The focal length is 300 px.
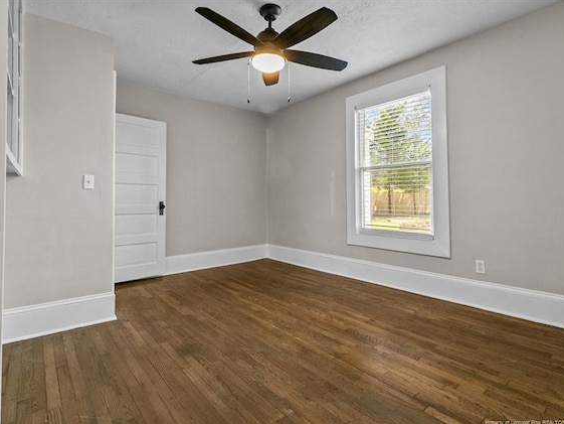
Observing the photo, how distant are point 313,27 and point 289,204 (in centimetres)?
320

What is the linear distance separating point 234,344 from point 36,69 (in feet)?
9.07

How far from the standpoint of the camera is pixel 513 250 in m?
2.86

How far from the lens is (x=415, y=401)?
5.34 ft

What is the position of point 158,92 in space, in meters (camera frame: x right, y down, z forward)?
(-1.81, -1.75, 4.33)

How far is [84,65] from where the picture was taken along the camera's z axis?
2.66 metres

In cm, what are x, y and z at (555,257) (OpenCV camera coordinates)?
(232, 39, 264)

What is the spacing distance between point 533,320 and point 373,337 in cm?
152

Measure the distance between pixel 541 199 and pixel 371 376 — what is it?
7.28ft

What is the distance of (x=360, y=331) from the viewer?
2.47 m

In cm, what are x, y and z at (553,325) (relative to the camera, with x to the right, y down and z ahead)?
(227, 95, 260)

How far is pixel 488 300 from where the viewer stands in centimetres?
298

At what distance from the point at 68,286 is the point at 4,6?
2638mm

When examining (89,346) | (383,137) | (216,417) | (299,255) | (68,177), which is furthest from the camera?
(299,255)

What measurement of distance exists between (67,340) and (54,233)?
0.89 m

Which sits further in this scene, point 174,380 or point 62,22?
point 62,22

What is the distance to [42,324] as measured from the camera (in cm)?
238

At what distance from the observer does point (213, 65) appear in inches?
140

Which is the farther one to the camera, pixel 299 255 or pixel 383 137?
pixel 299 255

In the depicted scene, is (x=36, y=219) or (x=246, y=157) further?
(x=246, y=157)

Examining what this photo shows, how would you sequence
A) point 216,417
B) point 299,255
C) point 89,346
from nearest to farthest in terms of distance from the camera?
point 216,417, point 89,346, point 299,255

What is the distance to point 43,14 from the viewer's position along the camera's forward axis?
247 cm

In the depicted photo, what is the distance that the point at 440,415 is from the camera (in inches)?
60.1
